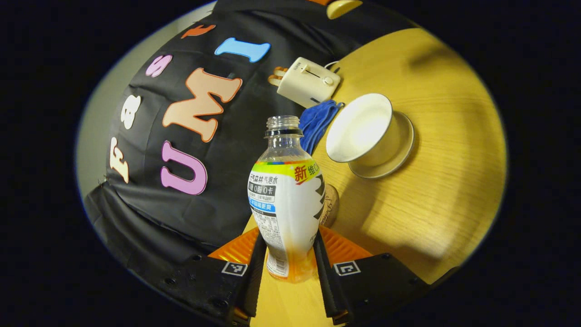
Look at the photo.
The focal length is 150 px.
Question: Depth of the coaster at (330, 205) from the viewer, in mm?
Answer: 176

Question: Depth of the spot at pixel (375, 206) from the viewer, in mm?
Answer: 121

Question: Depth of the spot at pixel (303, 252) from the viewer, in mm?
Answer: 93

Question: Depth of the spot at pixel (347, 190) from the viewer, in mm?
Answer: 172

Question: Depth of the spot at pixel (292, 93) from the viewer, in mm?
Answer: 396

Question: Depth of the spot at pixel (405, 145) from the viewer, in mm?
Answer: 100

